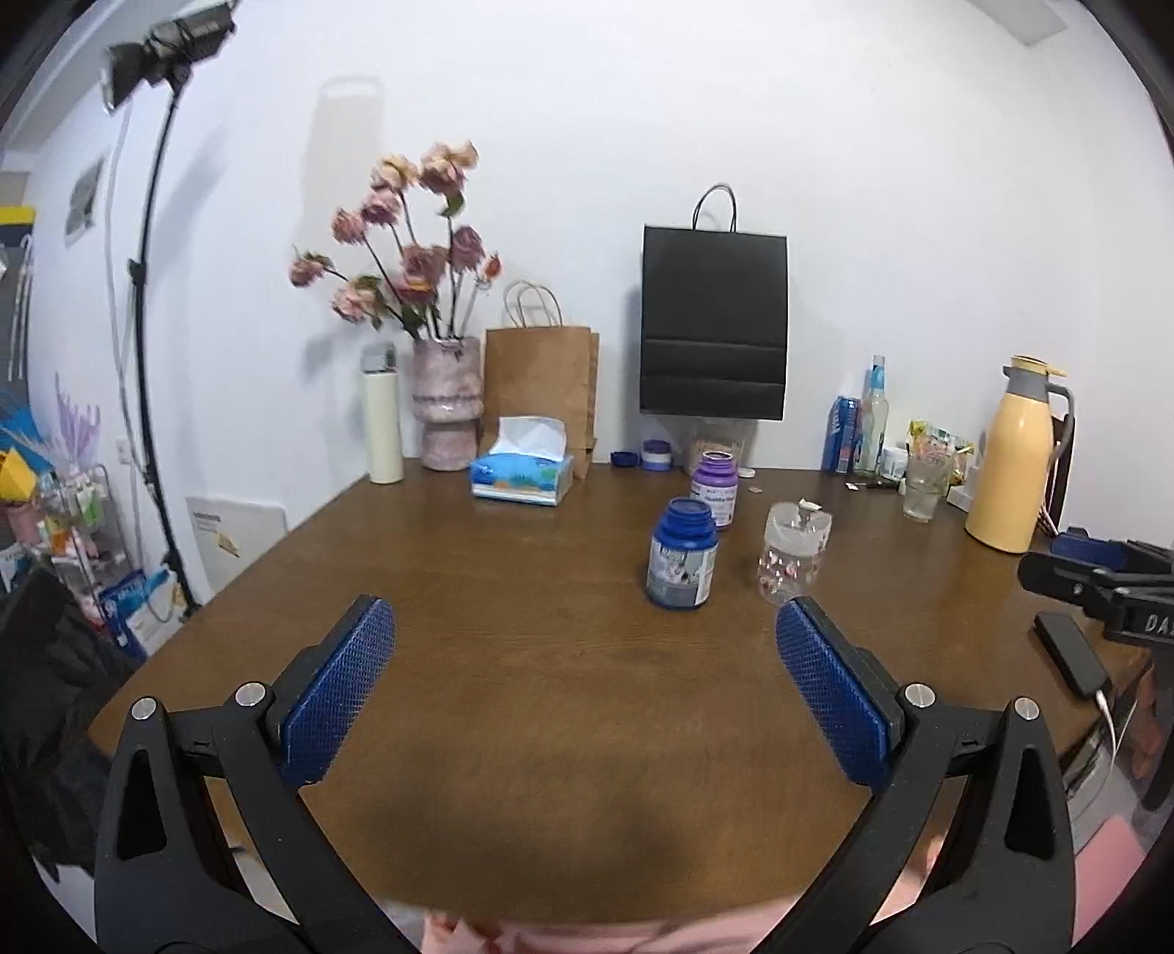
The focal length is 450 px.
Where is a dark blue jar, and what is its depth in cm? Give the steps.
Position in the image: (682, 555)
Opposite edges: (676, 608), (690, 497)
Size in the image = sqrt((690 - 676)^2 + (608 - 497)^2) = 112 px
Actual size: about 10.5 cm
Depth = focal length * actual size / size in the image = 450 * 10.5 / 112 = 42.2 cm
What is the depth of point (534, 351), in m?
0.773
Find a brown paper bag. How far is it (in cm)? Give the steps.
Position in the image: (544, 372)
Opposite edges: (484, 391), (595, 397)
Size in the image = sqrt((595 - 484)^2 + (397 - 391)^2) = 111 px
Actual size: about 20.4 cm
Depth = focal length * actual size / size in the image = 450 * 20.4 / 111 = 82.7 cm
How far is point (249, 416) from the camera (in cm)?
86.8
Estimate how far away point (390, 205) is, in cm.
53.6
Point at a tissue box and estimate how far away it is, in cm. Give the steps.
Position in the image: (523, 478)
Opposite edges: (521, 501), (522, 454)
Size in the image = sqrt((522 - 521)^2 + (501 - 454)^2) = 47 px
Actual size: about 6.9 cm
Depth = focal length * actual size / size in the image = 450 * 6.9 / 47 = 66.1 cm
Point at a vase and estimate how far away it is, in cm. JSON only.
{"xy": [446, 376], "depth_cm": 73.0}
